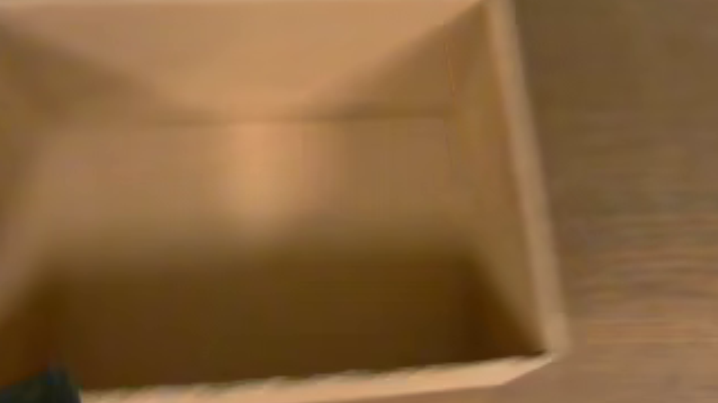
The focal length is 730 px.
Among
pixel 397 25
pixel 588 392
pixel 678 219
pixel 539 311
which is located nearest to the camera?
pixel 539 311

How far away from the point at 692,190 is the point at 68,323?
29.2cm

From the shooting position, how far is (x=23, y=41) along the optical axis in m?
0.282

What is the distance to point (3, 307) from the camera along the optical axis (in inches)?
11.17

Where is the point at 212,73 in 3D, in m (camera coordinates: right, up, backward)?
(-0.060, 0.054, -0.309)

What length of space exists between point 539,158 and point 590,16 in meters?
0.092

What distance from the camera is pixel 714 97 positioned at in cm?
36.7

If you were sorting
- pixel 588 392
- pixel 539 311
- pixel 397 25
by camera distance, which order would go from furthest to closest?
pixel 588 392, pixel 397 25, pixel 539 311

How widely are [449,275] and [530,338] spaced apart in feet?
0.311

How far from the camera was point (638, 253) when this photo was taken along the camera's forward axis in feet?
1.110

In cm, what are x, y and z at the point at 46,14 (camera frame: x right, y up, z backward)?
(-11.0, 6.7, -26.8)

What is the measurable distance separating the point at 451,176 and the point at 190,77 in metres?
0.126

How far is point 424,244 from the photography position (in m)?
0.337

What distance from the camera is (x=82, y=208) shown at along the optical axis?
0.340 metres

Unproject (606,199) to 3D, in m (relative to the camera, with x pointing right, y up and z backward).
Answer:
(0.121, 0.001, -0.347)

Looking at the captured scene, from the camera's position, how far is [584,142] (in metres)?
0.356

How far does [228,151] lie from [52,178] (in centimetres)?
7.7

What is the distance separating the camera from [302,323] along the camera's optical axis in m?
0.325

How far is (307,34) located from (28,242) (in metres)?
0.154

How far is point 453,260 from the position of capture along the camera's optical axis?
1.099ft

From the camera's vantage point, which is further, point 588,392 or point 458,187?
point 458,187

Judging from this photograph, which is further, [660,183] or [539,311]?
[660,183]

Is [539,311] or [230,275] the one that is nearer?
[539,311]
